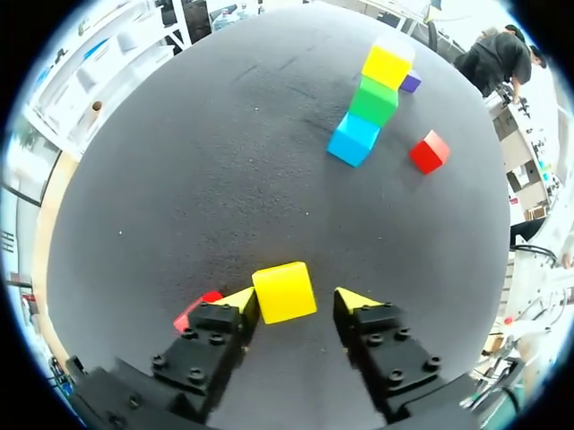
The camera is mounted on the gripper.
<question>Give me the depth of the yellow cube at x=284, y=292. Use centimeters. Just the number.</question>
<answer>10.6</answer>
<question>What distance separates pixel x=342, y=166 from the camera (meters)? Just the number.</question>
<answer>0.154</answer>
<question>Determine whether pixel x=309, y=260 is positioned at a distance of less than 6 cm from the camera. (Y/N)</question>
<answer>N.</answer>
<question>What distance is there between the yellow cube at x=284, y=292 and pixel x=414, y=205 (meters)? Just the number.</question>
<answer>0.140</answer>
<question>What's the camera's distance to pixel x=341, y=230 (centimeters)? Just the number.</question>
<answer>14.1</answer>
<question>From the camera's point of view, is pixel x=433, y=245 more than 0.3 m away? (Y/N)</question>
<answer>N.</answer>
